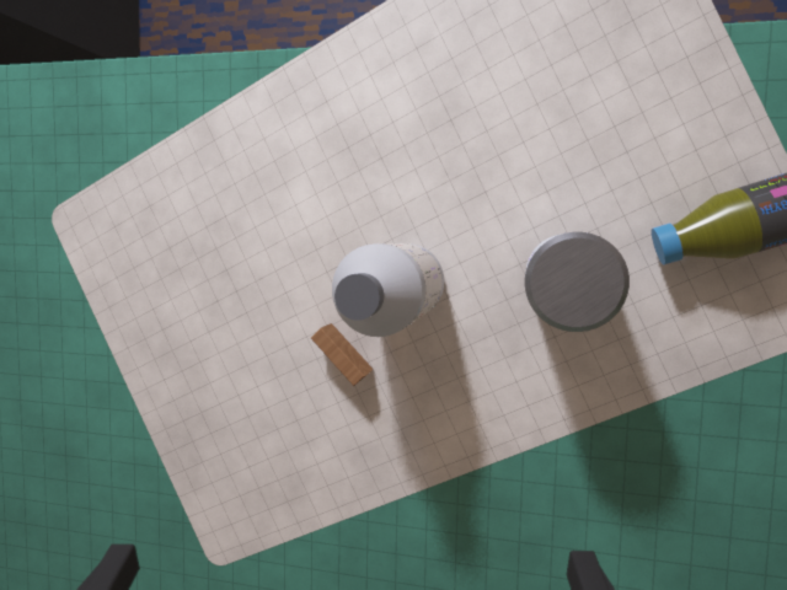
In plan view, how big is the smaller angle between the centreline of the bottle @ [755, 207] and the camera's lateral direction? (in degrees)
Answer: 18
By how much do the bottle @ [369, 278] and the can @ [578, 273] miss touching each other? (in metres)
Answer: 0.071
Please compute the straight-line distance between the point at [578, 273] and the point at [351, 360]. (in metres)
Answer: 0.222
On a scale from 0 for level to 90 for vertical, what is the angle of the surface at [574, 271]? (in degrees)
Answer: 0
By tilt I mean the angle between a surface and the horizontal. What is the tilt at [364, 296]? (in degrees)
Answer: 0
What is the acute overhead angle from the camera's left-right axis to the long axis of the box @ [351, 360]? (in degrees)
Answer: 46
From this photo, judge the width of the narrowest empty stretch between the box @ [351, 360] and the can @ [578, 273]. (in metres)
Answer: 0.160
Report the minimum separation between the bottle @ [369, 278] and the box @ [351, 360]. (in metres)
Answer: 0.047
